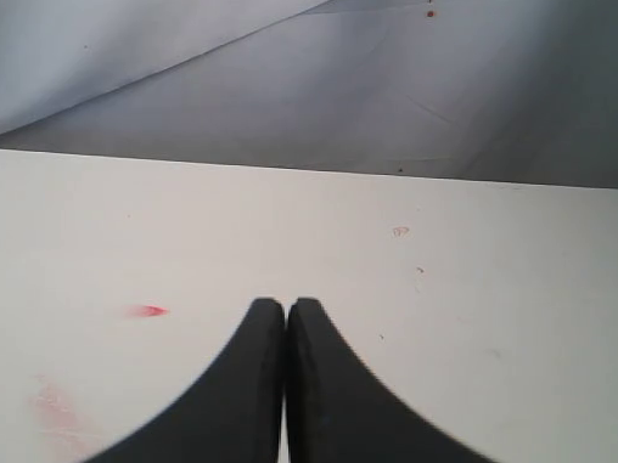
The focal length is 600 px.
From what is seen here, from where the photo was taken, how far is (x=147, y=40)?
0.907 m

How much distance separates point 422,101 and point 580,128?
0.258 metres

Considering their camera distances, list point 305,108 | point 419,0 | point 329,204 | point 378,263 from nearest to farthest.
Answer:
1. point 378,263
2. point 329,204
3. point 419,0
4. point 305,108

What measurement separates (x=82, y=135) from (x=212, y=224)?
516 millimetres

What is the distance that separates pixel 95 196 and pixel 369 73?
0.490 meters

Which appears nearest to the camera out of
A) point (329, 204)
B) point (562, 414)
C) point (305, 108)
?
point (562, 414)

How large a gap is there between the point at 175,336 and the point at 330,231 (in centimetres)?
20.7

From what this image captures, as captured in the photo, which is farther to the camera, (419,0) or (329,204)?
(419,0)

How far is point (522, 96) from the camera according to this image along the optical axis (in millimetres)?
959

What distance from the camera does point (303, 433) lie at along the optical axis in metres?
0.082

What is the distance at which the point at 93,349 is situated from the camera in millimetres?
425

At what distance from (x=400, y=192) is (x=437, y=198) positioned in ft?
0.131

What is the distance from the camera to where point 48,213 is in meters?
0.595

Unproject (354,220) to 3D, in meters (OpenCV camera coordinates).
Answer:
(0.046, -0.011, 0.615)

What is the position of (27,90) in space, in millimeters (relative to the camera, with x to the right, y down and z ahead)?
(-457, -229, 948)

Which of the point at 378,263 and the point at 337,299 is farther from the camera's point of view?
the point at 378,263

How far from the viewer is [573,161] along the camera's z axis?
1.022 m

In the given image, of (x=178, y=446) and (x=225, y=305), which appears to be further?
(x=225, y=305)

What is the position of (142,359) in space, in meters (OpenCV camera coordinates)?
(-0.116, 0.089, 0.420)

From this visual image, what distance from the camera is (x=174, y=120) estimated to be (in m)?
0.981

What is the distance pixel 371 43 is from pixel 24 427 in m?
0.735

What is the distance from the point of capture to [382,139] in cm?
100.0

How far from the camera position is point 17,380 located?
0.395 metres
